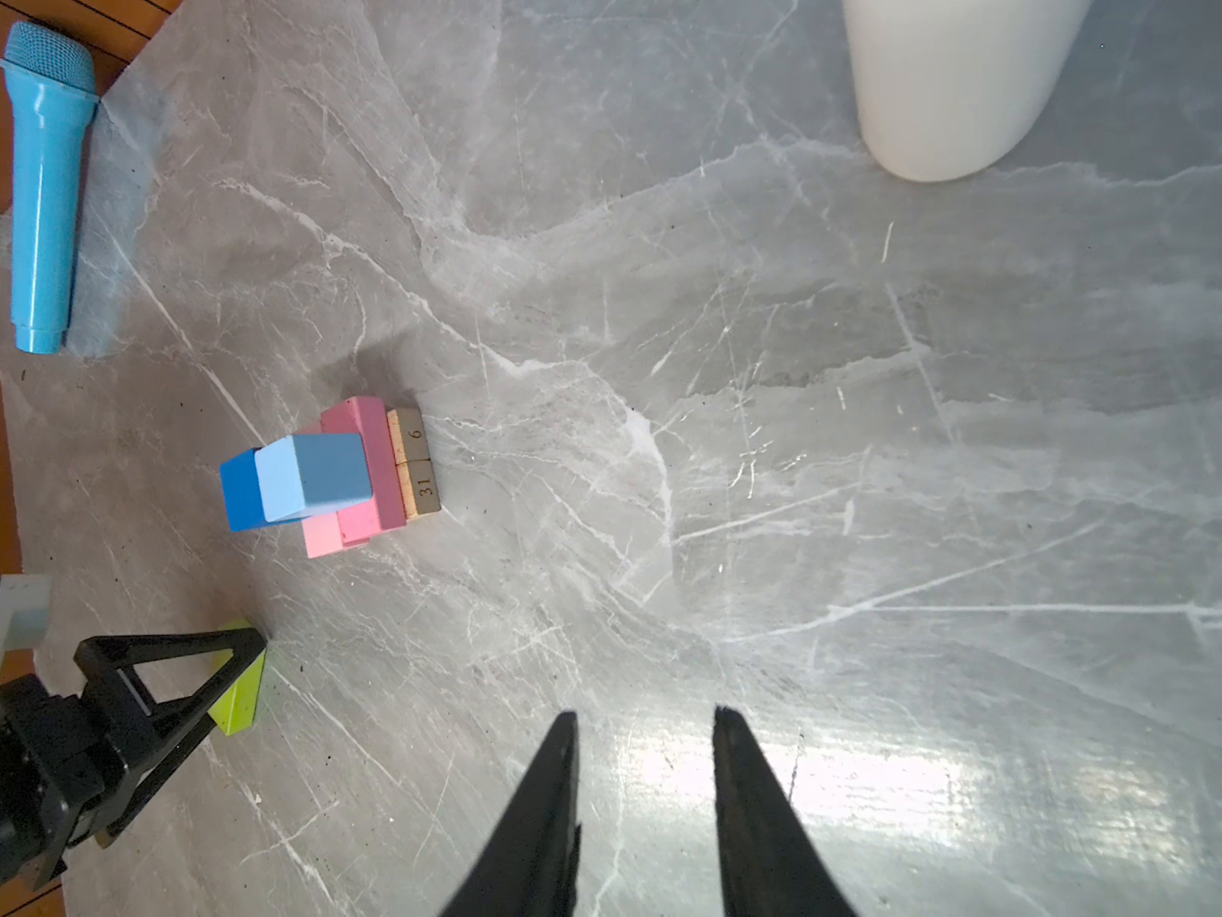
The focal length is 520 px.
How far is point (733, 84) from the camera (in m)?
0.184
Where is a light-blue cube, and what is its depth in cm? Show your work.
Position in the image: (310, 466)
Endpoints: (304, 434), (320, 514)
Size in pixels = √((320 − 304)² + (514 − 434)²) = 82 px
Actual size ≈ 3.2 cm
Depth = focal length × actual size / size in pixels = 520 × 3.2 / 82 = 20.3 cm
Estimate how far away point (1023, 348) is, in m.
0.149
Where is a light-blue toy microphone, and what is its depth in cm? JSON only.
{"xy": [46, 62], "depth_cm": 37.4}
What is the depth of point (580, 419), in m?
0.218
